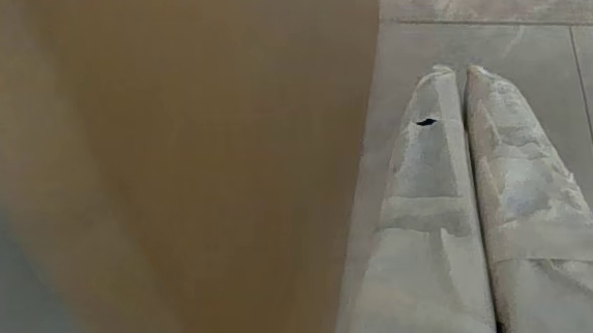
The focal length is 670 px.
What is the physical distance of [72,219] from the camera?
311 millimetres

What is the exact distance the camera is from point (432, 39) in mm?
1349

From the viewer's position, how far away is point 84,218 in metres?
0.310

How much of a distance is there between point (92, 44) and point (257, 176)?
0.256 metres

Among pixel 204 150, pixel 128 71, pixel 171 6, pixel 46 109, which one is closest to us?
pixel 46 109

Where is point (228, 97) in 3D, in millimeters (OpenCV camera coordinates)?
(-42, -45, 443)

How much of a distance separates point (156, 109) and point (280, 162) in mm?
262

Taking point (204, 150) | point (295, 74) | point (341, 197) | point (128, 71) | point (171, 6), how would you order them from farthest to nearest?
point (341, 197) > point (295, 74) > point (204, 150) > point (171, 6) > point (128, 71)

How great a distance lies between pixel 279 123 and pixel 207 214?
0.188 metres

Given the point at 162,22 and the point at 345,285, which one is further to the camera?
the point at 345,285

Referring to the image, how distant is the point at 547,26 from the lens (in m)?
1.330

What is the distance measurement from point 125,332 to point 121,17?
0.572 ft

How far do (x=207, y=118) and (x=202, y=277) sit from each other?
0.093 metres

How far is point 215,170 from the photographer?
42.7cm

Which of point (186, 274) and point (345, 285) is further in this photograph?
point (345, 285)

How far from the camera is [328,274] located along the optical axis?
2.816 feet

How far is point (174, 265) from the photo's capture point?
0.367 metres

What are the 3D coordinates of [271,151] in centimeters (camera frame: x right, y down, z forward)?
(-1.8, -1.3, 55.8)

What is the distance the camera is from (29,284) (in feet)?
2.059

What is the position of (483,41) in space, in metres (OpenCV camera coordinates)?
(0.380, -0.253, 1.323)

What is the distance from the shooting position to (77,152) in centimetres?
28.0

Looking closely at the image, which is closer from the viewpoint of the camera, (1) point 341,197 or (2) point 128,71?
(2) point 128,71

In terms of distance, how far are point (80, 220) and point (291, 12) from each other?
0.345 m
